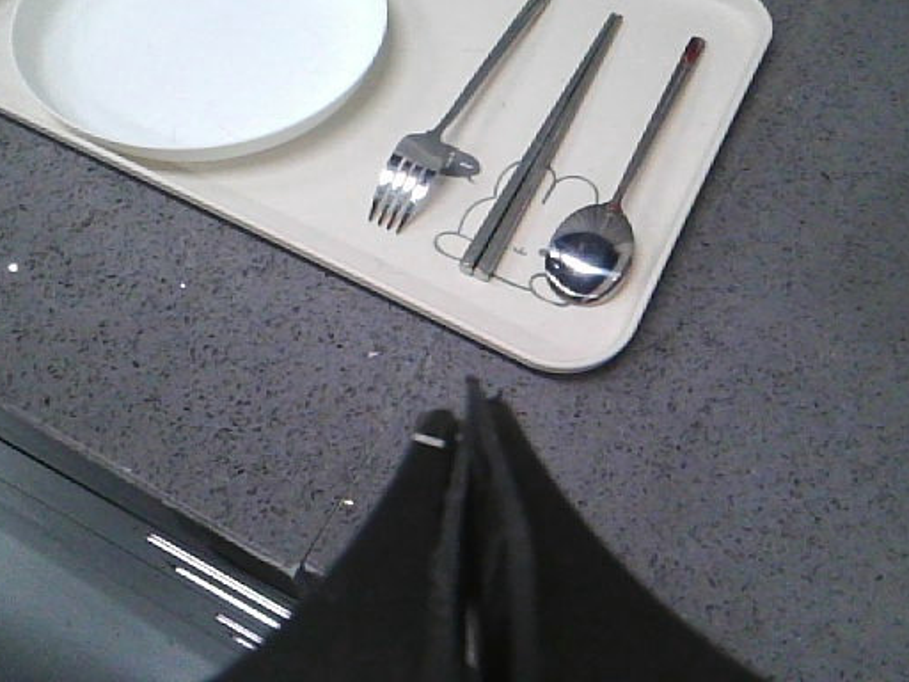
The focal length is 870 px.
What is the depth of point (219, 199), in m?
0.401
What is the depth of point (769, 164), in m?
0.429
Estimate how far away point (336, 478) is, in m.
0.332
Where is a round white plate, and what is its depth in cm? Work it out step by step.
Position in the image: (201, 29)
Opposite edges: (13, 30), (384, 30)
Apparent size = 384 − 13 = 371 px
Real size ≈ 18.4 cm
Distance = focal length × real size / apparent size = 870 × 18.4 / 371 = 43.1 cm
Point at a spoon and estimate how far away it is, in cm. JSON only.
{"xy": [588, 256], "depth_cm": 38.1}
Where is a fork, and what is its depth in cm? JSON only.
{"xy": [421, 157], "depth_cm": 40.9}
